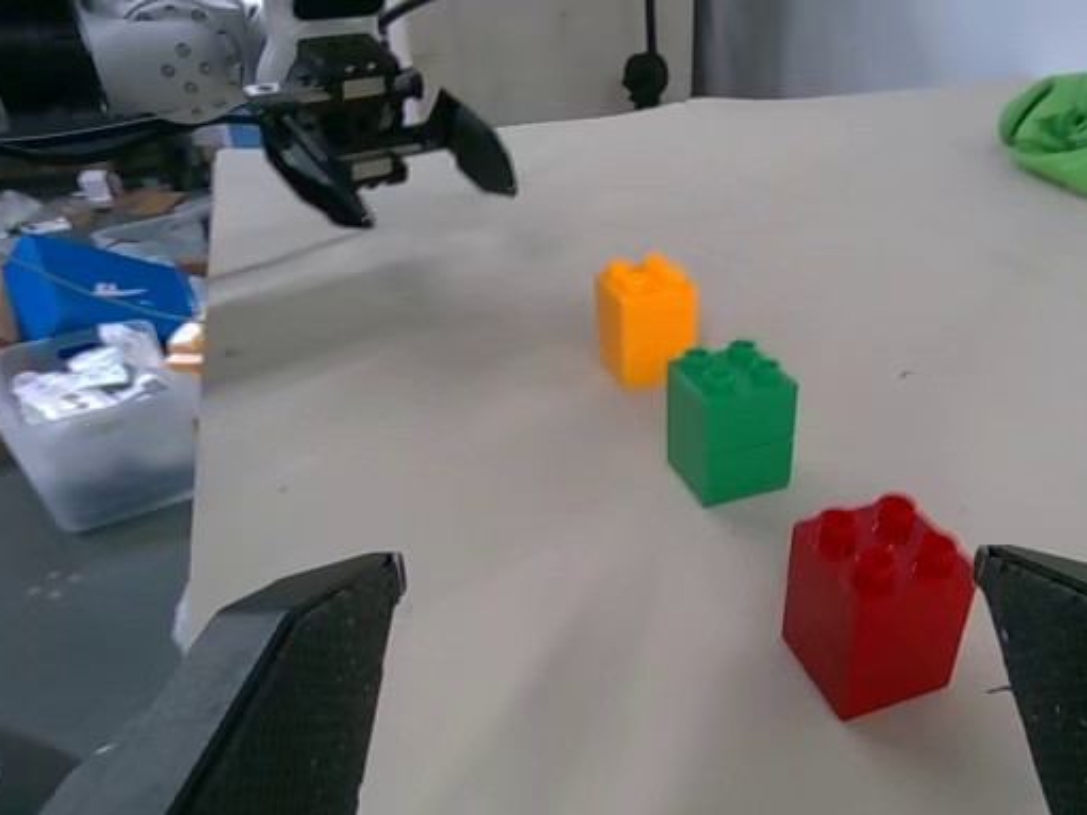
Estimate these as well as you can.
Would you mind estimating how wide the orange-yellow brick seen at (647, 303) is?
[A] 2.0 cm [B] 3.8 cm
[B]
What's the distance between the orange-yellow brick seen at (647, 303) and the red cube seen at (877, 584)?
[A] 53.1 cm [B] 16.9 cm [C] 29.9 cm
[B]
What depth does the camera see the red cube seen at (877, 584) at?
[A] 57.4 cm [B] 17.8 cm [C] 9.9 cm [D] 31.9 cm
[B]
